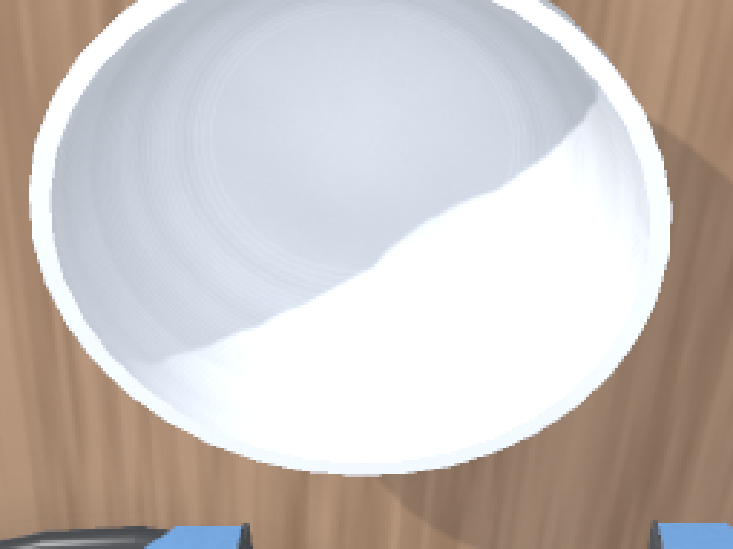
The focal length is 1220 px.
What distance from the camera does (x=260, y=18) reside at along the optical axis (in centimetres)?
18.4

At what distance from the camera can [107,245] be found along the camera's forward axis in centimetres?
19.3

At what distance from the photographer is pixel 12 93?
0.661 ft

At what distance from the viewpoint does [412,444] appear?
0.20 m

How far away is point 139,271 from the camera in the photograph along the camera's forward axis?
7.84 inches

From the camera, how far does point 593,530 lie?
25.5cm

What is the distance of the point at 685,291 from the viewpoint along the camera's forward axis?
21.8cm

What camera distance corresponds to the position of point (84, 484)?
0.26 meters

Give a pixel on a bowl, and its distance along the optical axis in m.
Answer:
[349, 205], 0.206 m
